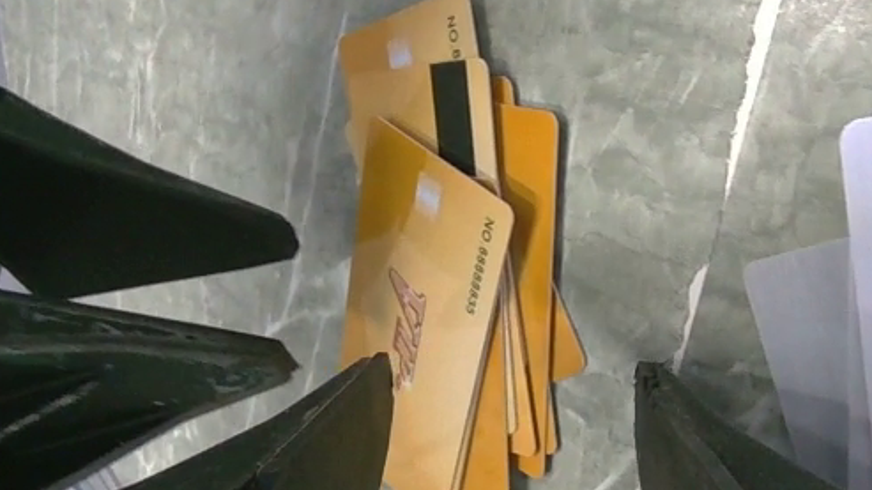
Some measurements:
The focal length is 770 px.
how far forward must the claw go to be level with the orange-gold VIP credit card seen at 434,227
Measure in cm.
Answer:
~4.5 cm.
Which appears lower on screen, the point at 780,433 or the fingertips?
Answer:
The point at 780,433.
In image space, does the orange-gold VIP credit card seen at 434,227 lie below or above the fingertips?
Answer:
Above.
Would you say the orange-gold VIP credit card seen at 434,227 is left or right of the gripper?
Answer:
Left.
